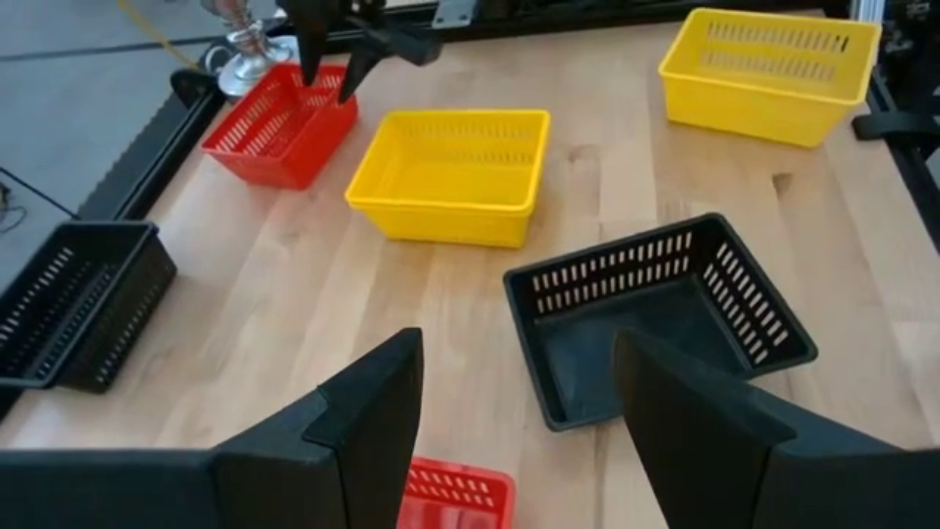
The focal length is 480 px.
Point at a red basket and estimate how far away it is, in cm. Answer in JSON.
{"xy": [282, 131], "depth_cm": 56.2}
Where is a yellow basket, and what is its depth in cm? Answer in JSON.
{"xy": [765, 74], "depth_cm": 46.3}
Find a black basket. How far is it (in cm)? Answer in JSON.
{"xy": [82, 296], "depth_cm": 45.5}
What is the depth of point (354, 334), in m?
0.385
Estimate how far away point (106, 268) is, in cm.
47.0
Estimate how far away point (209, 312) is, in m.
0.427
